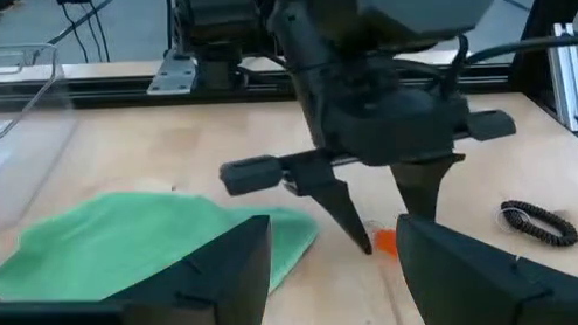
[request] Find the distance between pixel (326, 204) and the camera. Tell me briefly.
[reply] In camera coordinates, pixel (326, 204) has a depth of 24.4 cm.
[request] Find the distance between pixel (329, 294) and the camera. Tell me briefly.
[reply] In camera coordinates, pixel (329, 294) has a depth of 26.3 cm.
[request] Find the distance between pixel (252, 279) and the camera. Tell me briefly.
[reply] In camera coordinates, pixel (252, 279) has a depth of 8.0 cm.
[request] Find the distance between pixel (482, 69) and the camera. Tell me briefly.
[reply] In camera coordinates, pixel (482, 69) has a depth of 51.6 cm.
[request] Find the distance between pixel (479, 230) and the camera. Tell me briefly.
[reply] In camera coordinates, pixel (479, 230) has a depth of 30.5 cm.
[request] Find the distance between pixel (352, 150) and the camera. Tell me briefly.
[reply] In camera coordinates, pixel (352, 150) has a depth of 19.8 cm.
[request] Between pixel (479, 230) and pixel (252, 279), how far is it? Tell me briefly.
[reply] Taking depth into account, pixel (252, 279) and pixel (479, 230) are 27.9 cm apart.
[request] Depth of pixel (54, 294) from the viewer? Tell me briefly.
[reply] Looking through the camera, pixel (54, 294) is about 26.1 cm away.
